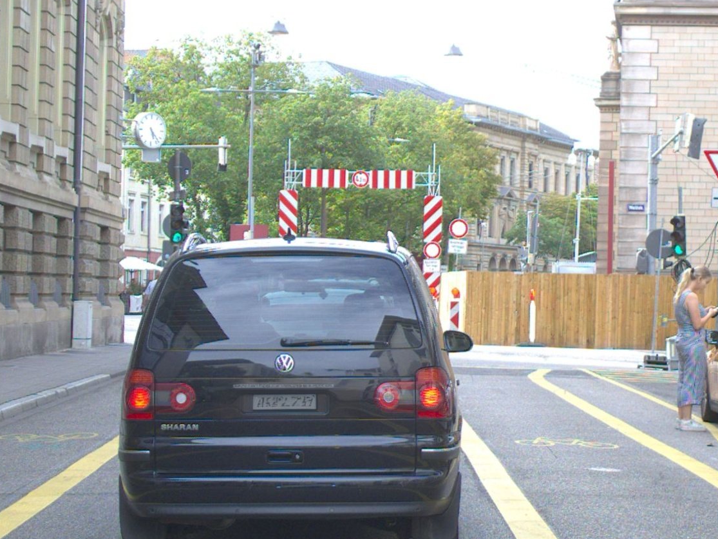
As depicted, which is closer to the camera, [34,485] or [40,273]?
[34,485]

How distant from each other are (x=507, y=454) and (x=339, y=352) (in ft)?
28.2

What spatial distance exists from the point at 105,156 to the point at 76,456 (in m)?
28.6

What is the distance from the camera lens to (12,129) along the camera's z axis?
36521mm

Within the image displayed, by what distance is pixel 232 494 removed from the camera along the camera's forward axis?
10.5 m

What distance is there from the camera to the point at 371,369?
34.8 feet

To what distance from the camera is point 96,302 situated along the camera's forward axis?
45.8 m

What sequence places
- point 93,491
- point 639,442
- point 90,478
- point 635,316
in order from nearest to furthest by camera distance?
point 93,491 < point 90,478 < point 639,442 < point 635,316

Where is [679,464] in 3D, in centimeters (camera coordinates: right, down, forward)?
(278, 167, 1906)

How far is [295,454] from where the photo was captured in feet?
34.6

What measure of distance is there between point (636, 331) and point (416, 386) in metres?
48.6

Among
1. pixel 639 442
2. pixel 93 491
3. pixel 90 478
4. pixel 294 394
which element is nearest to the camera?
pixel 294 394

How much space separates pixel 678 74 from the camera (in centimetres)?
6381

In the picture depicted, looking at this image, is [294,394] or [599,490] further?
[599,490]

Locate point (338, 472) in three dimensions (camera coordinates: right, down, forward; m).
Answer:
(-0.10, 0.96, 10.54)

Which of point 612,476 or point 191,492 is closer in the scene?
point 191,492

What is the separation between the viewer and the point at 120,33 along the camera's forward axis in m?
51.5

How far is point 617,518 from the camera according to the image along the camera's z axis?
1445cm

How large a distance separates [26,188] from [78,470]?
20.5 m

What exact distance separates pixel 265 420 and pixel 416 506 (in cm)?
84

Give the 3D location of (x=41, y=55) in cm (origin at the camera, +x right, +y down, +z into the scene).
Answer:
(-568, -379, 3956)

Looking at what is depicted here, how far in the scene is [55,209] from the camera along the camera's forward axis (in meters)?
42.4

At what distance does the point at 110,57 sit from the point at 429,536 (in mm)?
37132
